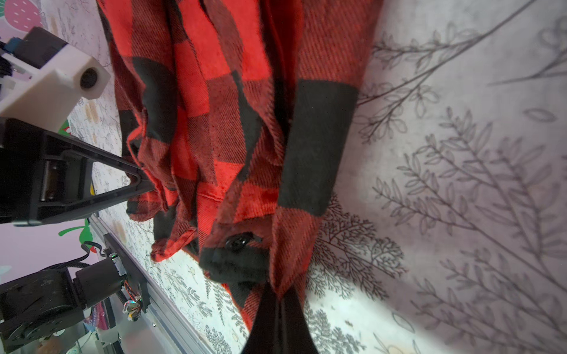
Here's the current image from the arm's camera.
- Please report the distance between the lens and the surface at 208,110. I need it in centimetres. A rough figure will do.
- 11 cm
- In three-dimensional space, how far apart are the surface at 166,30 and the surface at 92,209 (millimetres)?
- 135 mm
